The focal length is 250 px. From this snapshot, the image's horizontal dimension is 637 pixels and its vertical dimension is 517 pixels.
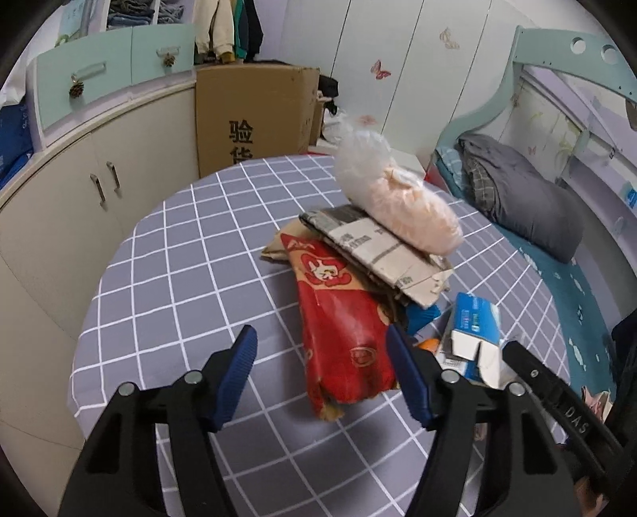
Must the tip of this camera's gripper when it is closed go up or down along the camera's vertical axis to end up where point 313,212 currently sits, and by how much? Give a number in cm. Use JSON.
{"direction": "up", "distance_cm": 7.3}

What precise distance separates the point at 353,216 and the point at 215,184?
0.661ft

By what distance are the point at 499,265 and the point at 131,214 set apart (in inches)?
38.52

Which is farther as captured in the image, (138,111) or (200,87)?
(200,87)

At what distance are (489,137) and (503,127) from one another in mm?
200

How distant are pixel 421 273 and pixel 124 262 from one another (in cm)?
26.1

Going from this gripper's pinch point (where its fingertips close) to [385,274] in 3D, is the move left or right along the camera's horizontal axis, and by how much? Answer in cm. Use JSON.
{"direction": "right", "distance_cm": 3.9}

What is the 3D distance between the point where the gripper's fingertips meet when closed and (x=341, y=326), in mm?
12

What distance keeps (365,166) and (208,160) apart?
39.30 inches

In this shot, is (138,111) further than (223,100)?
No

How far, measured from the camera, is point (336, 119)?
1174 mm

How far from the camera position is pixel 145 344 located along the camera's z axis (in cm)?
14.1

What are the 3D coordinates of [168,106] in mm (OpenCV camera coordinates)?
(-545, -570, 612)

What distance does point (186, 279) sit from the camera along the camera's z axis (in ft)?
0.612

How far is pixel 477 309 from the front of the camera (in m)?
0.176

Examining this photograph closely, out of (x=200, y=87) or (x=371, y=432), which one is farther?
(x=200, y=87)

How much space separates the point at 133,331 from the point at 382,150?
0.780 feet

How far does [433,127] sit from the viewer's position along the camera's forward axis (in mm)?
1279

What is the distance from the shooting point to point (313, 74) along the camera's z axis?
2.497 feet

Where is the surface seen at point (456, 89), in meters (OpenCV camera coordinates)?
(0.838, -1.088, 1.043)

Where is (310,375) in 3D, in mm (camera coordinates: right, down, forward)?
(-5, 52, 107)

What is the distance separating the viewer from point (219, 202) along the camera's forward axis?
0.858 ft

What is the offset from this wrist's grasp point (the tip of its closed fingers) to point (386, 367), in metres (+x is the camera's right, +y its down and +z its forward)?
(0.040, 0.026, 0.002)

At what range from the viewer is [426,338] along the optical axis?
18.7 cm

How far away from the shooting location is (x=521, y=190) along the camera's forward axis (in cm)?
84.4

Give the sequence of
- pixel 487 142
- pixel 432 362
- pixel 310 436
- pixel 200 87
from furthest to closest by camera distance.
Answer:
1. pixel 487 142
2. pixel 200 87
3. pixel 310 436
4. pixel 432 362

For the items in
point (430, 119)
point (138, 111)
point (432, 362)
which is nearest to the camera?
point (432, 362)
